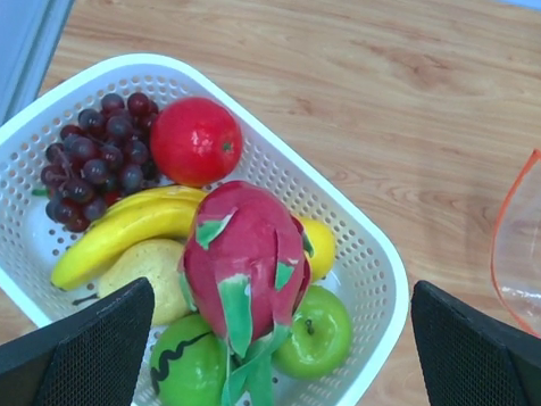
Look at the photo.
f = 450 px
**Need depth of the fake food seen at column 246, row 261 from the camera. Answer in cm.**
~28.4 cm.

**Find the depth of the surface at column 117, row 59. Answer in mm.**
~410 mm.

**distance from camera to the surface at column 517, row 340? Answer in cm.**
~8.9 cm.

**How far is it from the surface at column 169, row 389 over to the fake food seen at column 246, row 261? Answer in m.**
~0.127 m.

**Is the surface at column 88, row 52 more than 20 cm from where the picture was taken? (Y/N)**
Y.

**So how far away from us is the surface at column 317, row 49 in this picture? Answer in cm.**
~55.6 cm.

